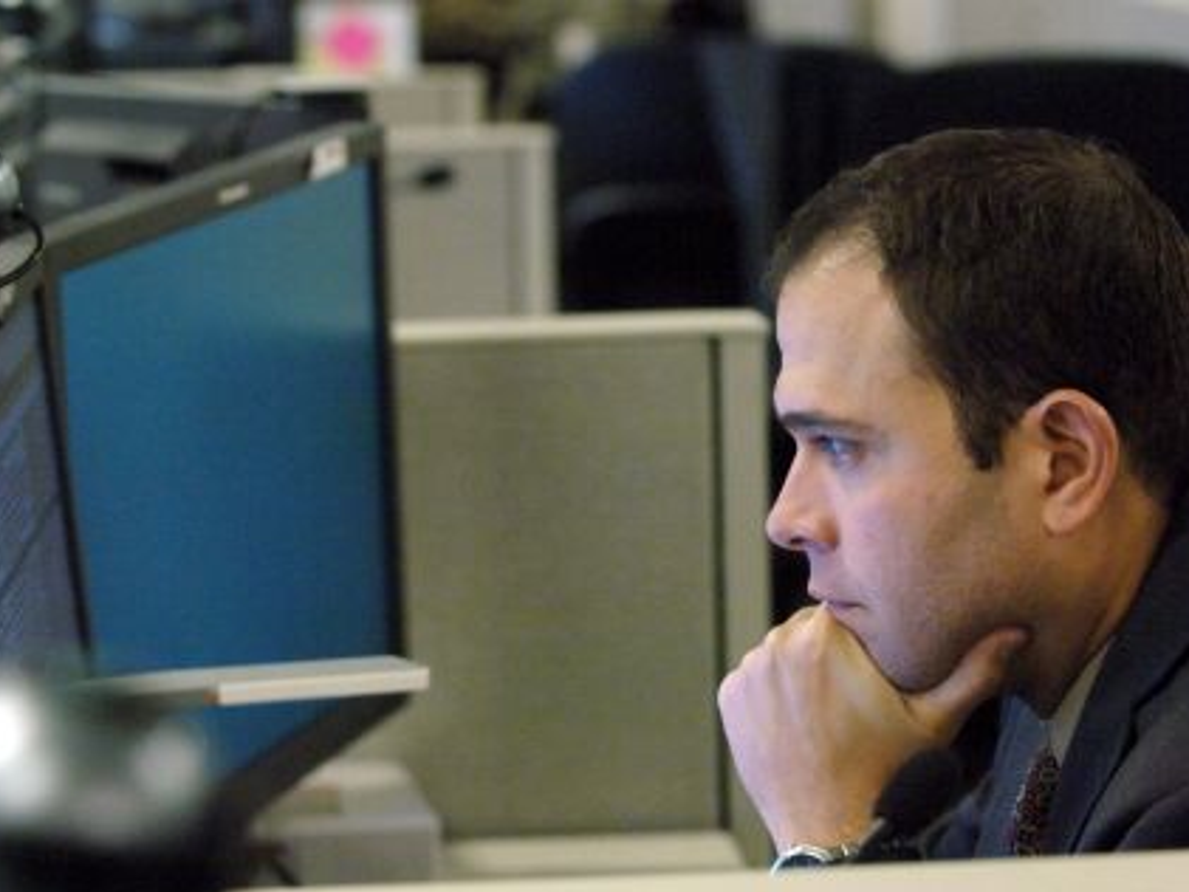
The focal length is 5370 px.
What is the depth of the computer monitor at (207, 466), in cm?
260.1
